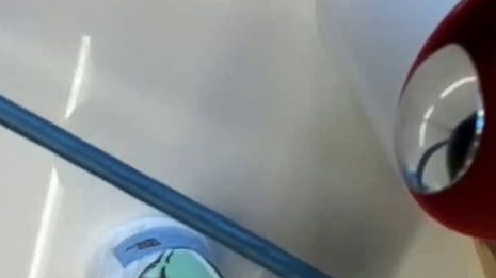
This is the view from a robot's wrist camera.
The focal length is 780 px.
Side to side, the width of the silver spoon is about 2.2 cm.
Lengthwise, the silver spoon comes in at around 3.8 cm.
